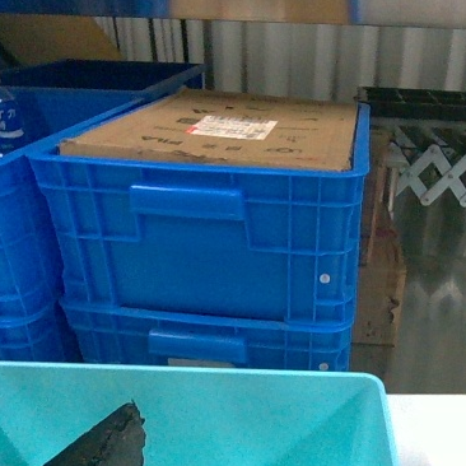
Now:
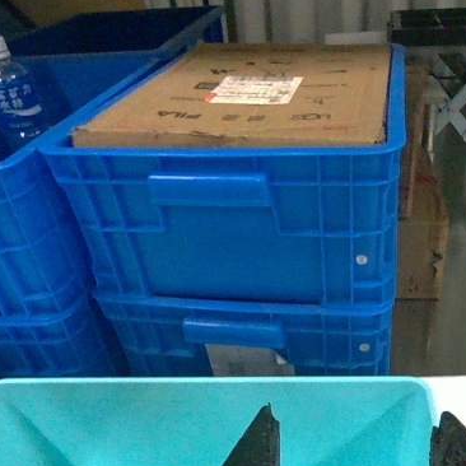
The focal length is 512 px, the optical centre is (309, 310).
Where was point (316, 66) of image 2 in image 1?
[290, 114]
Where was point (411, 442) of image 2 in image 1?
[363, 442]
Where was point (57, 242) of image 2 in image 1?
[32, 246]
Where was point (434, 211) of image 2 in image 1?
[393, 260]
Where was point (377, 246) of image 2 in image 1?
[340, 266]
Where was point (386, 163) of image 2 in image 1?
[351, 188]
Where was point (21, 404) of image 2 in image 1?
out of view
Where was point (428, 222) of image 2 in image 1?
[386, 269]
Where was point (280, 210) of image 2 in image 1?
[252, 226]
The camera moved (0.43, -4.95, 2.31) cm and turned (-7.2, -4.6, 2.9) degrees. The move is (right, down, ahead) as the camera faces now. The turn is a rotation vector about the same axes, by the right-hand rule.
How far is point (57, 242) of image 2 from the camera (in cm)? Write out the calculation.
Match in image 1: (32, 246)
Lens distortion: small
With the camera's turn undone = (32, 246) rotated by (7.2, 4.6, -2.9) degrees = (73, 196)
Disparity in y = 196 - 242 = -46 px
Pixels from centre = 196 - 310 = -114 px
Depth = (focal length * move down - pixels from centre * move ahead) / disparity = (512 * (-4.95) - (-114) * 2.31) / (-46) = (-2534.4 - (-263.34)) / (-46) = -2271.06 / (-46) = 49.4 cm
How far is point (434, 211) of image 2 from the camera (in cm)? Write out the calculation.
Match in image 1: (393, 260)
Lens distortion: small
With the camera's turn undone = (393, 260) rotated by (7.2, 4.6, -2.9) degrees = (434, 187)
Disparity in y = 187 - 211 = -24 px
Pixels from centre = 187 - 310 = -123 px
Depth = (focal length * move down - pixels from centre * move ahead) / disparity = (512 * (-4.95) - (-123) * 2.31) / (-24) = (-2534.4 - (-284.13)) / (-24) = -2250.27 / (-24) = 93.8 cm
